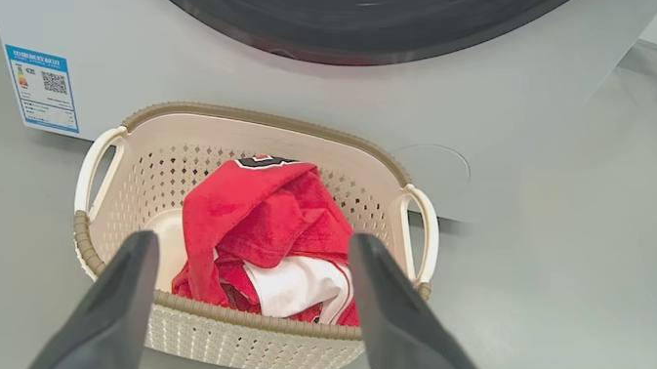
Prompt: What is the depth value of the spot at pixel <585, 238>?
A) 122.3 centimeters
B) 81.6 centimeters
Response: B

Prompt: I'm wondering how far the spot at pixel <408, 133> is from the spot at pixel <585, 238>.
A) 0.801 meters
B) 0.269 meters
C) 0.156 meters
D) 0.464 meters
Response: D

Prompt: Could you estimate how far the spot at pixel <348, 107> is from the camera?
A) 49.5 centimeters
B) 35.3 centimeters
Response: A

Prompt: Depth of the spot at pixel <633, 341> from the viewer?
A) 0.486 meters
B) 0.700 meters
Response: B

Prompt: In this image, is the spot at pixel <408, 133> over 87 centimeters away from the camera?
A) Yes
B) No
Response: B

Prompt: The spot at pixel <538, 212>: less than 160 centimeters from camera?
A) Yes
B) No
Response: A

